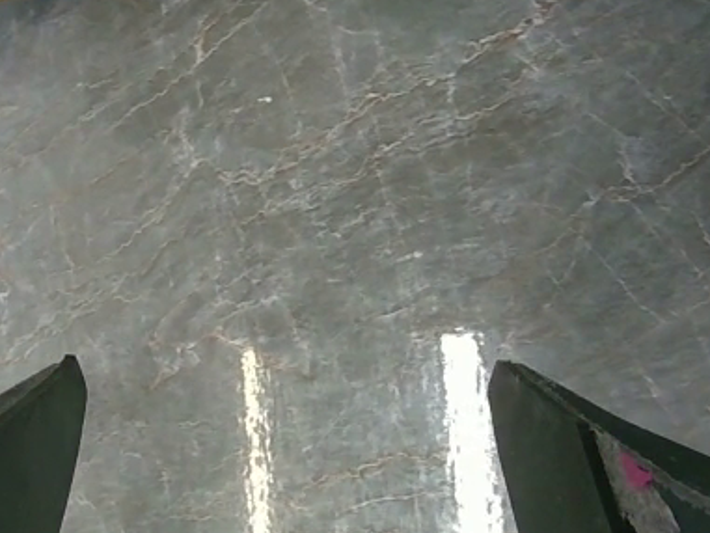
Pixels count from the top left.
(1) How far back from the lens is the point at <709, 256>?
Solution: 20.6 centimeters
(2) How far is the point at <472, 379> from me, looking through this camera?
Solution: 23.8 centimeters
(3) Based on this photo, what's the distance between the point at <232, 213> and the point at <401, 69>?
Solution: 8.8 centimeters
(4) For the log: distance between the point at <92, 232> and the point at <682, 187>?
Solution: 24.5 centimeters
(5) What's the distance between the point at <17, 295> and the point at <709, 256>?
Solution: 30.9 centimeters
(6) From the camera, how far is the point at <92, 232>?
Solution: 33.1 centimeters
